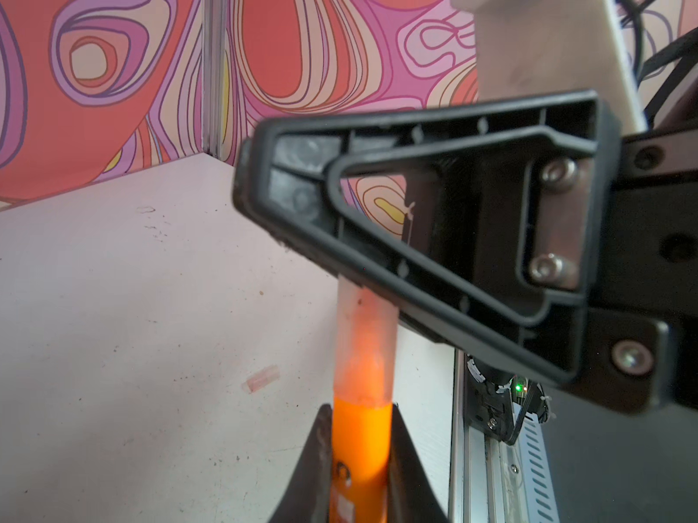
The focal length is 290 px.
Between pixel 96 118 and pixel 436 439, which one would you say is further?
pixel 96 118

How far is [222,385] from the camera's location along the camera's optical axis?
13.36 inches

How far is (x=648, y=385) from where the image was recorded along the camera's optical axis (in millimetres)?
65

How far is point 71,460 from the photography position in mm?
257

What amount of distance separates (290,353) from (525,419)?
34.4 cm

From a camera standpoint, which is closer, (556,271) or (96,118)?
(556,271)

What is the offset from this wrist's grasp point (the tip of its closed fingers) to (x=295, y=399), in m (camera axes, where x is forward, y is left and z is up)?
(0.253, 0.064, -0.104)

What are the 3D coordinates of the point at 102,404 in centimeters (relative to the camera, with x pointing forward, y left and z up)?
(29.4, 24.3, -13.2)

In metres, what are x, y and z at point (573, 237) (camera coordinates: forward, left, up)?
(0.072, -0.056, 0.006)

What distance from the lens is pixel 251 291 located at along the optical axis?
45.8 cm

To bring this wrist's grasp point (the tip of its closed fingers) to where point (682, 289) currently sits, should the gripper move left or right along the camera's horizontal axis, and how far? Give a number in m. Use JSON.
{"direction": "right", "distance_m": 0.074}

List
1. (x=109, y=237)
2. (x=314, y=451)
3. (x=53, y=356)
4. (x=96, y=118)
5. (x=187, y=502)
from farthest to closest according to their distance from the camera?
(x=96, y=118) > (x=109, y=237) > (x=53, y=356) > (x=187, y=502) > (x=314, y=451)

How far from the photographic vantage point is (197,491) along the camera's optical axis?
0.869 ft

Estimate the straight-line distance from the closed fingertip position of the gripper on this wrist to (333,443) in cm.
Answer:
2.6

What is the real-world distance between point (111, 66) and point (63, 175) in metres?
0.204

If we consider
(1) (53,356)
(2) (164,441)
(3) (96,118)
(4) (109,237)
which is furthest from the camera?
(3) (96,118)

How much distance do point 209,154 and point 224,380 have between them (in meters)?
0.679

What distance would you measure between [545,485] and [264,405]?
347 millimetres

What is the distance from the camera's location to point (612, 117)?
7.5 centimetres

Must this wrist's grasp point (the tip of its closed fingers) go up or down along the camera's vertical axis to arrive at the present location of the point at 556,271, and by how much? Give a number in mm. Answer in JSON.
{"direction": "up", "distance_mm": 47}

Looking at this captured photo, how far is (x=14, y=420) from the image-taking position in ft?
0.875

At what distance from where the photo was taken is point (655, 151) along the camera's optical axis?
74mm

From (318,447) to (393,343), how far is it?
2.9 cm

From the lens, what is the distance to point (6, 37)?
405 mm

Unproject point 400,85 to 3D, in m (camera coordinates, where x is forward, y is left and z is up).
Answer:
(0.607, -0.109, 0.346)

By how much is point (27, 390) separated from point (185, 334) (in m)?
0.138

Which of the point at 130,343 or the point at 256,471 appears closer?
the point at 256,471
